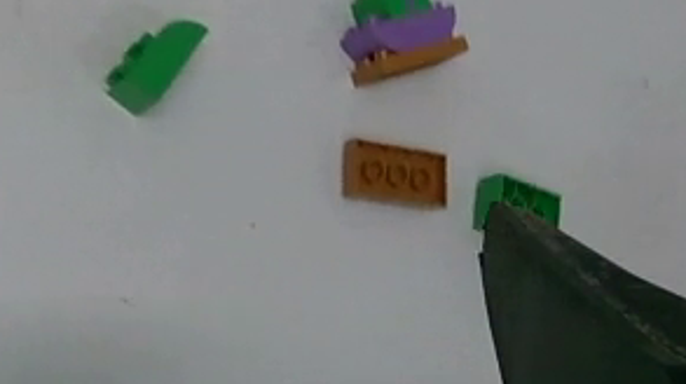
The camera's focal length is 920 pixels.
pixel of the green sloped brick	(155, 66)
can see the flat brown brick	true
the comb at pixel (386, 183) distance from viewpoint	comb not visible
